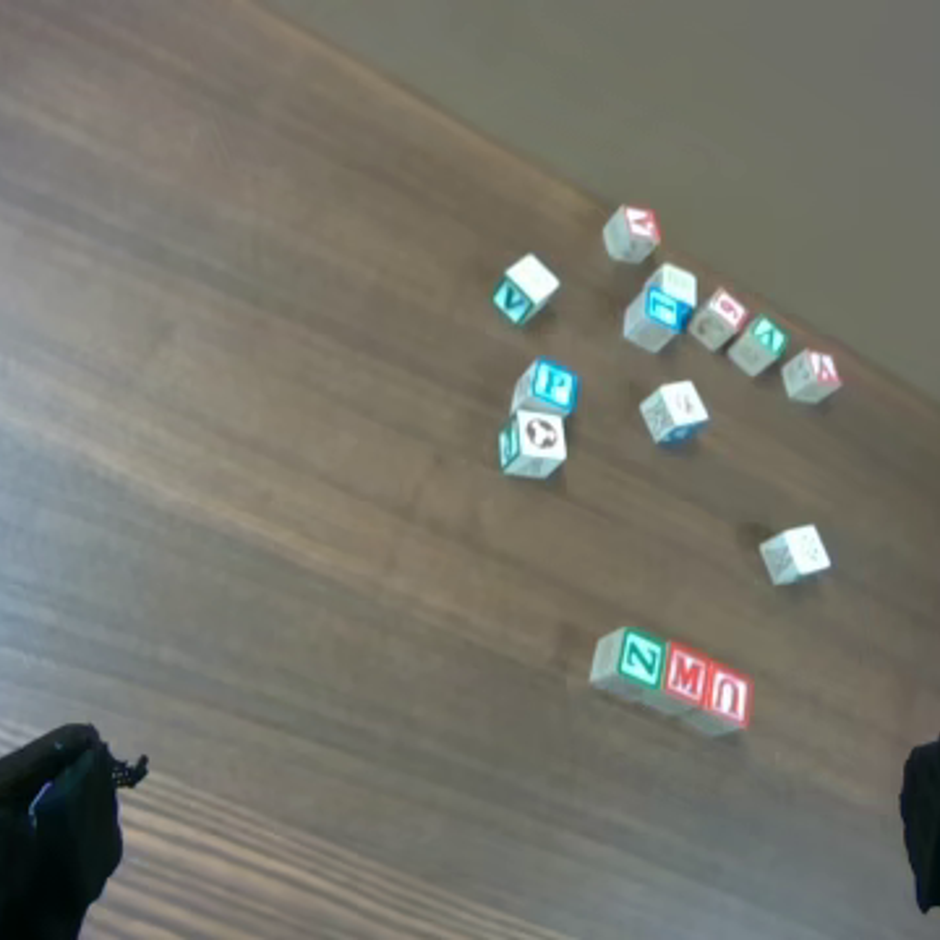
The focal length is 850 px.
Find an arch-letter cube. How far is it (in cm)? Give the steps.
Position in the image: (528, 285)
Edges: (501, 313), (547, 267)
Apparent span = sqrt((547 - 501)**2 + (313 - 267)**2) = 65 px
True span ~ 4.4 cm
Depth = focal length * true span / apparent span = 850 * 4.4 / 65 = 57.5 cm
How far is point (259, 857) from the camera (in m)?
0.375
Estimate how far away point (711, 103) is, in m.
0.592
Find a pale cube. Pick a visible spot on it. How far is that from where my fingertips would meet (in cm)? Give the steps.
Where the fingertips would meet: at (516, 772), depth ~ 9.5 cm
Pale cube: at (533, 432), depth ~ 50.9 cm
Forward = object depth - fingertip depth = 50.9 - 9.5 = 41.4 cm
Right of the fingertips ~ 0.6 cm
Down from the fingertips ~ -5.8 cm
Distance = sqrt(forward**2 + right**2 + down**2) = sqrt(41.4**2 + 0.6**2 + (-5.8)**2) = 41.8 cm
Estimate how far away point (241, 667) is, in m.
0.407
